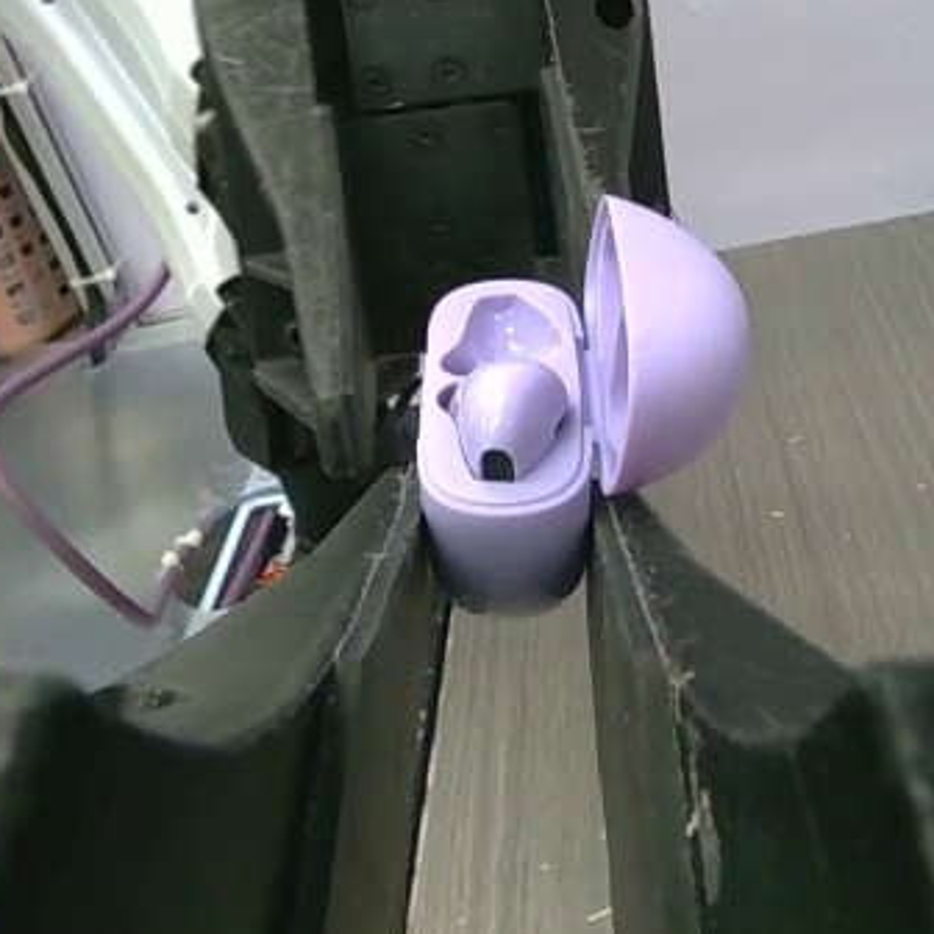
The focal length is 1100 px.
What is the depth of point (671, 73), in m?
0.730
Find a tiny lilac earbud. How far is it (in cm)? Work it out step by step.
Location: (512, 404)
Endpoints: (460, 436), (568, 400)
Span in the image = √((568 − 460)² + (436 − 400)²) = 114 px
Physical span ≈ 1.4 cm
Distance from the camera = focal length × physical span ÷ span in the image = 1100 × 1.4 ÷ 114 = 13.5 cm
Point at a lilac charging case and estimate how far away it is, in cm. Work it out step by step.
Location: (654, 357)
Endpoints: (429, 526), (699, 241)
Span in the image = √((699 − 429)² + (526 − 241)²) = 393 px
Physical span ≈ 4.7 cm
Distance from the camera = focal length × physical span ÷ span in the image = 1100 × 4.7 ÷ 393 = 13.2 cm
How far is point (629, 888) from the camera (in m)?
0.089
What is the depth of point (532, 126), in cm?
22.3
